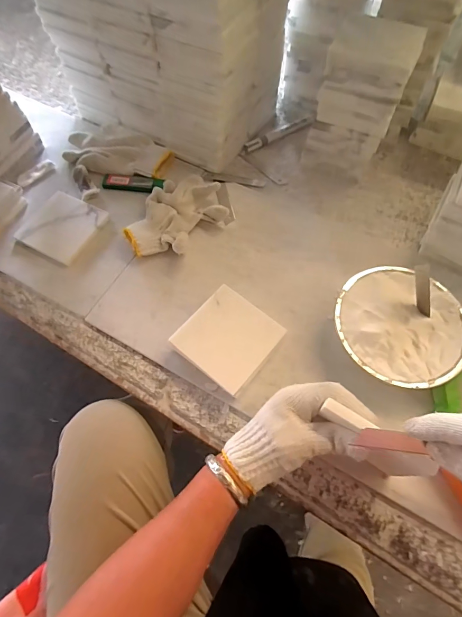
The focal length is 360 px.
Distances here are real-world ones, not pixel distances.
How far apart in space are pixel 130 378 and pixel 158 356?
1.74 inches

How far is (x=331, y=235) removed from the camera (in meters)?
0.512

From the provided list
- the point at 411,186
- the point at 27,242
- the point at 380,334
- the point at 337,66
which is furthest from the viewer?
the point at 411,186

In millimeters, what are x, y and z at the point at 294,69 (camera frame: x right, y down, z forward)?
(111, -416, 621)

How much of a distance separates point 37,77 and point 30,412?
3.356ft

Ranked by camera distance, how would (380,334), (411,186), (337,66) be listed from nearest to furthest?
(380,334) → (337,66) → (411,186)

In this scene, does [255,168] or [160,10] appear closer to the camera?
[160,10]

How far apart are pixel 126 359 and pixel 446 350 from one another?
38.2 centimetres

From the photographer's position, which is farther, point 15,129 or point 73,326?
point 15,129

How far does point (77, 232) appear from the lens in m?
0.520

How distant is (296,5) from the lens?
0.553 m

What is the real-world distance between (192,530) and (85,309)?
0.302 m

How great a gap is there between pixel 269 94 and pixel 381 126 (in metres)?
0.217

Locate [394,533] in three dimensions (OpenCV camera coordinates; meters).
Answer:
(0.166, 0.229, 0.364)

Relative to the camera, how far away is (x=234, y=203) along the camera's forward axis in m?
0.557

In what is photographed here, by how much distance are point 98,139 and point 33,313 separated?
1.014ft

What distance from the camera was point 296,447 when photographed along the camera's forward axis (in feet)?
1.061

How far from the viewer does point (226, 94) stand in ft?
1.598

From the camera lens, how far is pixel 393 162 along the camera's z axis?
590mm

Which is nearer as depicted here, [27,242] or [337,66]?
[337,66]

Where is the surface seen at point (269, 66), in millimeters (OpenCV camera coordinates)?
(62, -383, 567)

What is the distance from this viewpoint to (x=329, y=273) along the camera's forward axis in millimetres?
479

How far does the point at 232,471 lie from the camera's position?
0.327 meters
